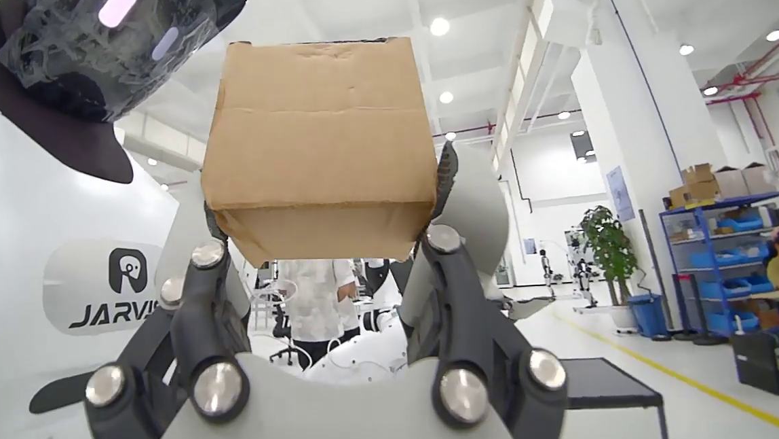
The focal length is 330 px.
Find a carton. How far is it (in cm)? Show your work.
Pixel: (317, 156)
Opposite edges: (205, 155), (434, 148)
Apparent size = √((434 - 205)² + (155 - 148)²) = 229 px
Real size ≈ 7.3 cm
Depth = focal length × real size / apparent size = 330 × 7.3 / 229 = 10.5 cm
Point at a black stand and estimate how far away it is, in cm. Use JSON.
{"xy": [612, 387], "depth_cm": 74.6}
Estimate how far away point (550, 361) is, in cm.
7.0
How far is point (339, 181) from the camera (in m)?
0.100
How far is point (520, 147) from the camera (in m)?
6.852
